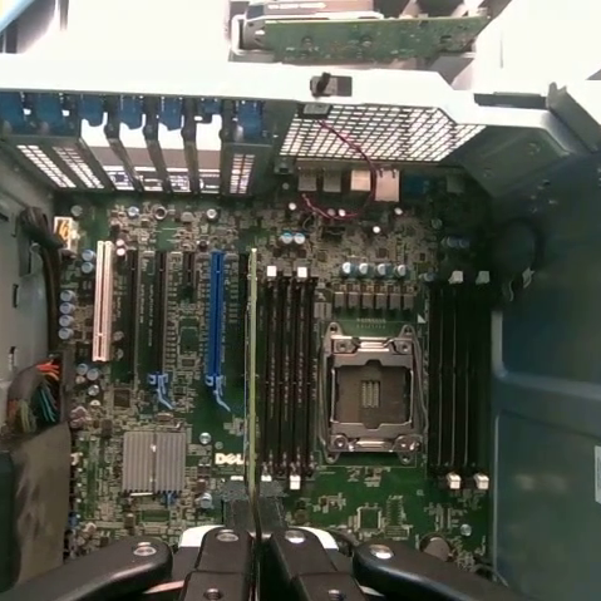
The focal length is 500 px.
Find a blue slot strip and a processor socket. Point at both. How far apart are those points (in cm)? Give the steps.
Blue slot strip: pixel (212, 377), depth ≈ 35.4 cm
Processor socket: pixel (372, 389), depth ≈ 36.6 cm
Offset in the image plane ≈ 11.8 cm
Depth offset = 36.6 - 35.4 = 1.2 cm
Distance = sqrt(offset in the image plane^2 + depth offset^2) = sqrt(11.8^2 + 1.2^2) = 11.9 cm
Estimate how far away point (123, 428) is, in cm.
36.2
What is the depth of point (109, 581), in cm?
8.6
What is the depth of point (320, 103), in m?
0.226
